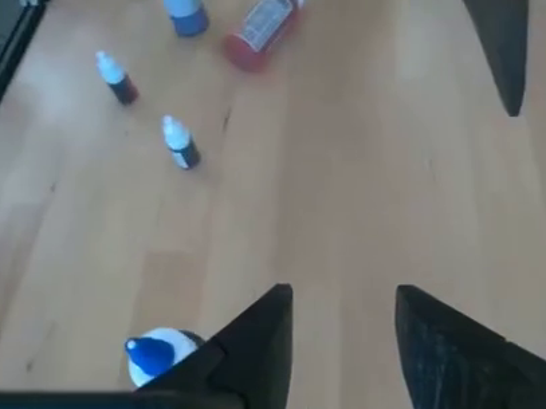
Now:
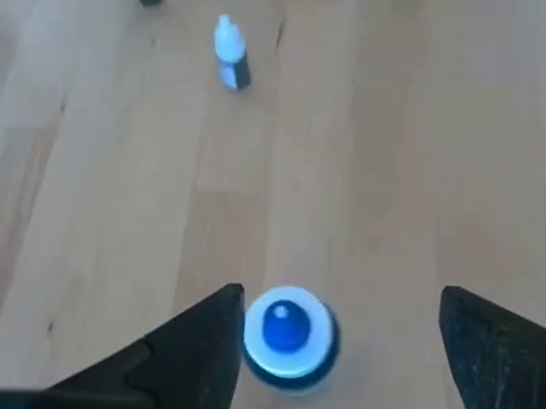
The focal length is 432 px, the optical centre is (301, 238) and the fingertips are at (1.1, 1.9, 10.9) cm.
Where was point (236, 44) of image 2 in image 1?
[181, 136]
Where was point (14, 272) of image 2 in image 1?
[6, 320]
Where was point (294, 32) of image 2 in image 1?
[237, 123]
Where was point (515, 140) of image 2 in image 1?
[412, 203]
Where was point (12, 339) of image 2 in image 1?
[0, 376]
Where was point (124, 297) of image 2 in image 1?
[87, 340]
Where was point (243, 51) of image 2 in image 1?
[188, 140]
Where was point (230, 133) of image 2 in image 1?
[180, 204]
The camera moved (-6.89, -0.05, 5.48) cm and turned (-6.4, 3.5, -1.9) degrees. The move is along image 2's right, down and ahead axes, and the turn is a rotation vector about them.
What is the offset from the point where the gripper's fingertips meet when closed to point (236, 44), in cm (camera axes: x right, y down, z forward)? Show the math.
In image 1: (181, 136)
Lens distortion: small
With the camera's turn undone = (181, 136) rotated by (6.4, -3.5, 1.9) degrees = (152, 76)
Disparity in x = 152 - 236 = -84 px
Pixels from centre = 152 - 301 = -149 px
Depth = (focal length · move right - pixels from centre · move ahead) / disparity = (432 · (-6.89) - (-149) · 5.48) / (-84) = (-2976.48 - (-816.52)) / (-84) = -2159.96 / (-84) = 25.7 cm
Right of the camera = (x - centre x) · depth / focal length = (236 - 301) · 25.7 / 432 = -3.9 cm
Down from the camera = (y - centre y) · depth / focal length = (44 - 238) · 25.7 / 432 = -11.5 cm
From the fingertips = (right, down, depth) - fingertips = (-3.9, -11.5, 25.7) - (1.1, 1.9, 10.9) = (-5.0, -13.4, 14.8) cm
Would closing now pinch that exact spot? no
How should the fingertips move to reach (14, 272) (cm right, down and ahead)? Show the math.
In image 1: (6, 320)
Lens distortion: small
With the camera's turn undone = (6, 320) rotated by (6.4, -3.5, 1.9) degrees = (-32, 263)
Disparity in x = -32 - 14 = -46 px
Pixels from centre = -32 - 301 = -333 px
Depth = (focal length · move right - pixels from centre · move ahead) / disparity = (432 · (-6.89) - (-333) · 5.48) / (-46) = (-2976.48 - (-1824.84)) / (-46) = -1151.64 / (-46) = 25.0 cm
Right of the camera ≈ -16.9 cm
Down from the camera ≈ 2.0 cm
From the fingertips = (right, down, depth) - fingertips = (-16.9, 2.0, 25.0) - (1.1, 1.9, 10.9) = (-18.0, 0.1, 14.1) cm
Would closing now pinch that exact spot? no
